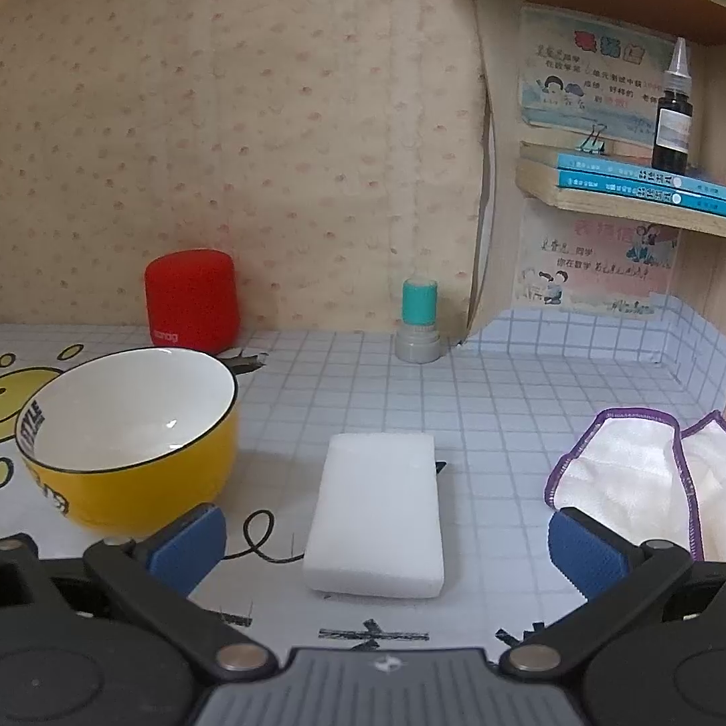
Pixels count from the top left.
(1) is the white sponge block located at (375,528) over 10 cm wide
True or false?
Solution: false
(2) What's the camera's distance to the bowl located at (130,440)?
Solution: approx. 25.9 cm
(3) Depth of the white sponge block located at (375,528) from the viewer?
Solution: approx. 21.9 cm
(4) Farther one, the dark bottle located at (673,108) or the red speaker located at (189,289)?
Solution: the red speaker
